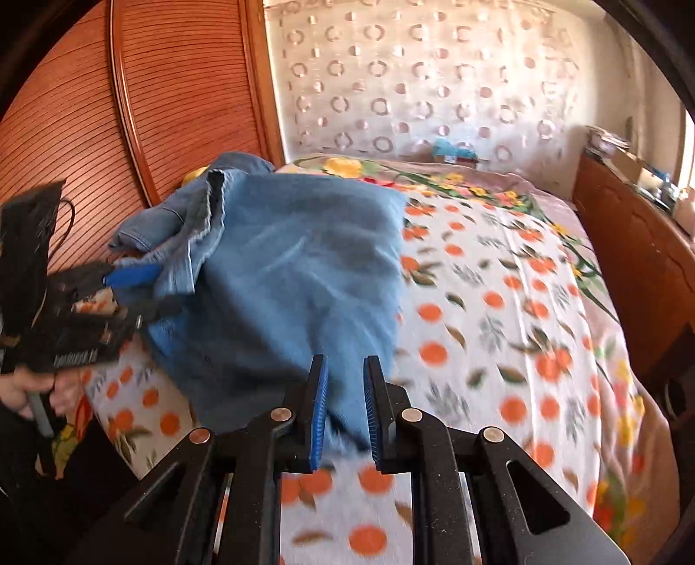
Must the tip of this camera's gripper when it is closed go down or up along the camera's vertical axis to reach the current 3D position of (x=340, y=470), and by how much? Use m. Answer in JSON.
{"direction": "down", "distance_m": 0.080}

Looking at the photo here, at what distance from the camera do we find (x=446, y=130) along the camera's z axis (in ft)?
5.31

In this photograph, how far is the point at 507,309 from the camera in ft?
0.77

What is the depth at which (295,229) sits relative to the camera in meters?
0.26

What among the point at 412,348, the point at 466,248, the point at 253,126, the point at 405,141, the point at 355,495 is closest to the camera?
the point at 355,495

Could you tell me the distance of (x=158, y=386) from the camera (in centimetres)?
20.2

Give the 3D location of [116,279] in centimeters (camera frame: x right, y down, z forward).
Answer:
(-20.3, -1.4, 17.2)

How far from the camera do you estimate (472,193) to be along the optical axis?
3.327 ft

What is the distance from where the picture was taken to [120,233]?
30.4cm

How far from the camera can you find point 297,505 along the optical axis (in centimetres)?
13.6

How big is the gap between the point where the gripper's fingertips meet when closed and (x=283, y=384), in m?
0.06

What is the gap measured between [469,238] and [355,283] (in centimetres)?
20.1

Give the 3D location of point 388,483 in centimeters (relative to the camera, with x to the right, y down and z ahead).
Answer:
(2.7, 12.2, 14.4)

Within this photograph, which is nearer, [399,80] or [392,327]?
[392,327]

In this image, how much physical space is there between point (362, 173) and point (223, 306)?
3.858 feet

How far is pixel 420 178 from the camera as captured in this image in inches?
44.25

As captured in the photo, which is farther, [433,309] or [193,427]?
[433,309]

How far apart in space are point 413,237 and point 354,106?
1.94 metres

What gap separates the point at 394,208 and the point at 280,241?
0.415 feet

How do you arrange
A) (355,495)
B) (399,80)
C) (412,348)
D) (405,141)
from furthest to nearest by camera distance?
(405,141) → (399,80) → (412,348) → (355,495)

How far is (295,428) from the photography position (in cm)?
7.4

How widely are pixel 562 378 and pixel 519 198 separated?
3.750ft

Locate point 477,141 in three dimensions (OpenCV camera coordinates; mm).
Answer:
(948, -1121, 1576)

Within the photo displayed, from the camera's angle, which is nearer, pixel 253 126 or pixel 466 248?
pixel 466 248

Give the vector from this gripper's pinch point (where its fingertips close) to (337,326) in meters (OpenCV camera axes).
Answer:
(-0.008, -0.016, 0.050)

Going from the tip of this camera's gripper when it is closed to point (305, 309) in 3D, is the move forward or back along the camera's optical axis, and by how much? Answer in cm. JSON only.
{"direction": "forward", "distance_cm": 6.0}

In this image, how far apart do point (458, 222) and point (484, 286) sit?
5.37 inches
